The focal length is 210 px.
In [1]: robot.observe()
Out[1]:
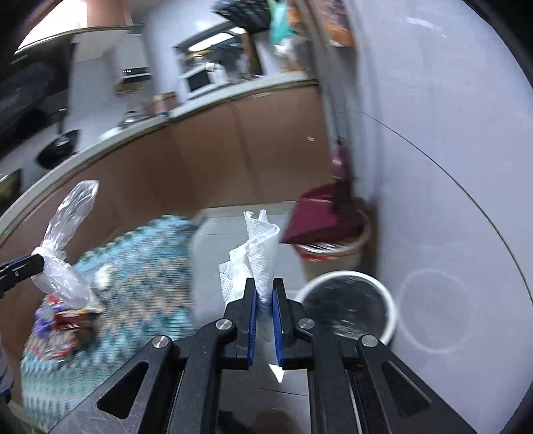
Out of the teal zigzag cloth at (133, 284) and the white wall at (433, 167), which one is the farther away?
The teal zigzag cloth
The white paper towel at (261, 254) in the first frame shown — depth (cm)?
Roughly 11.7 cm
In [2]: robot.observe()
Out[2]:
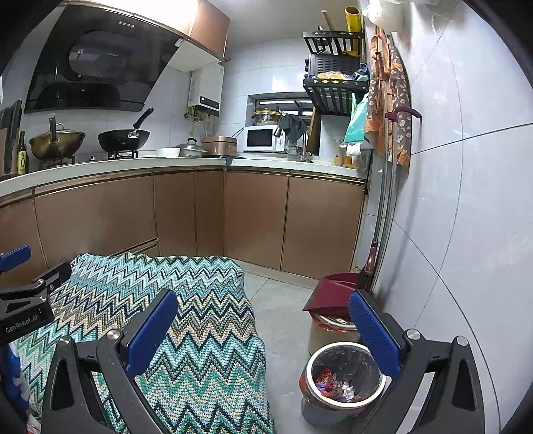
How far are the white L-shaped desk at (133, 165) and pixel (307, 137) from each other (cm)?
Roughly 129.0 cm
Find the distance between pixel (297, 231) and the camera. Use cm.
Roughly 125.1 cm
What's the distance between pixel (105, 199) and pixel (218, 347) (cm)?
Roughly 68.8 cm
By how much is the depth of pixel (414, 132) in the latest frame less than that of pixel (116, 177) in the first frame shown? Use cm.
22.1 cm
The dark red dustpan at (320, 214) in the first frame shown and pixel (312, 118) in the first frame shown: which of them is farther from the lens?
Pixel (312, 118) in the first frame shown
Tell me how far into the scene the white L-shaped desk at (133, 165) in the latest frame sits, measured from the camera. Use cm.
Roughly 69.1 cm
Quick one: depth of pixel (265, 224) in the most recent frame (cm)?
Roughly 132.6 cm
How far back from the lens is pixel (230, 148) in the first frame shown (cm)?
Roughly 107.1 cm
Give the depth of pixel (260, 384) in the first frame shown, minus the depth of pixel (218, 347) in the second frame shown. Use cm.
22.3 cm
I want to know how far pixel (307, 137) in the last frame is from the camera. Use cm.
Roughly 149.4 cm
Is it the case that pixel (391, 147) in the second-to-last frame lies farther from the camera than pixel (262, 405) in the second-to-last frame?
No
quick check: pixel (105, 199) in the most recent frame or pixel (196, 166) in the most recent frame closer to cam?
Pixel (105, 199) in the most recent frame
